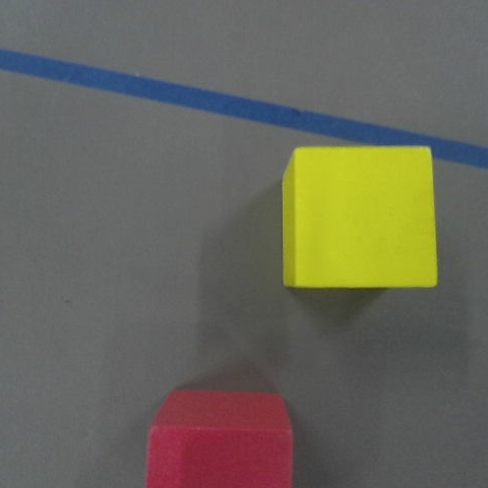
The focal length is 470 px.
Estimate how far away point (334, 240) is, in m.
0.17
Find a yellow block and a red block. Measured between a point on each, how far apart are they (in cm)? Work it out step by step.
Yellow block: pixel (359, 205), depth ≈ 16.7 cm
Red block: pixel (212, 439), depth ≈ 14.5 cm
Offset across the image ≈ 8.9 cm
Depth offset = 16.7 − 14.5 = 2.2 cm
Straight-line distance = √(offset across the image² + depth offset²) = √(8.9² + 2.2²) = 9.2 cm
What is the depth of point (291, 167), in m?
0.18
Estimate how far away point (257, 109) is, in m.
0.22
